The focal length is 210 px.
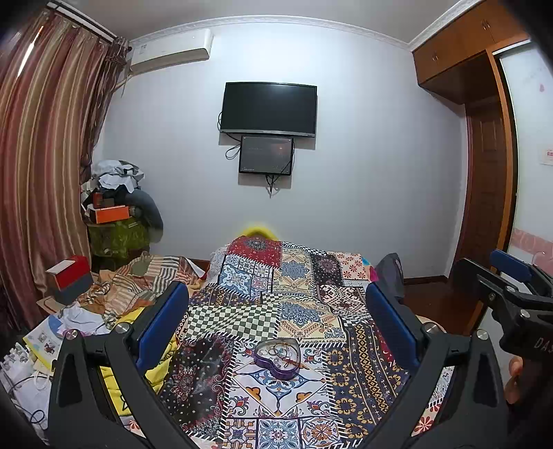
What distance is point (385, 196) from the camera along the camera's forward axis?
166.7 cm

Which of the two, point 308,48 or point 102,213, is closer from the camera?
point 102,213

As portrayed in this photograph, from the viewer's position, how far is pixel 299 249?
1.047 meters

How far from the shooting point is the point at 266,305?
0.568m

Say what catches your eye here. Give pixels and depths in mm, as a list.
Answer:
- patchwork bedspread (304, 314): 530 mm
- wall-mounted television (269, 109): 1457 mm

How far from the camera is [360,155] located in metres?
1.596

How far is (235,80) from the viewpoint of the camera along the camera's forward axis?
1461 millimetres

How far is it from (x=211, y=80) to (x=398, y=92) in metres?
1.685

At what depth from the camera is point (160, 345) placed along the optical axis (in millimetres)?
77

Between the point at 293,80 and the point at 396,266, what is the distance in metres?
1.787

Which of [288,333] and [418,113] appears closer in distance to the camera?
[288,333]

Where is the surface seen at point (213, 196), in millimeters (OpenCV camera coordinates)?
(-519, -214, 1669)

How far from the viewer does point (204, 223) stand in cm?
172.0

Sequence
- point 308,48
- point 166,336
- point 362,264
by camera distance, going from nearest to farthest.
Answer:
point 166,336, point 362,264, point 308,48

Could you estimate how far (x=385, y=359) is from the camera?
380 mm

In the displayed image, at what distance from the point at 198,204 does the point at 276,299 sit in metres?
1.251

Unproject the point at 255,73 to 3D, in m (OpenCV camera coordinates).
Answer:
(-0.180, -1.243, 1.448)

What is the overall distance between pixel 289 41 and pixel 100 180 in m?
1.969
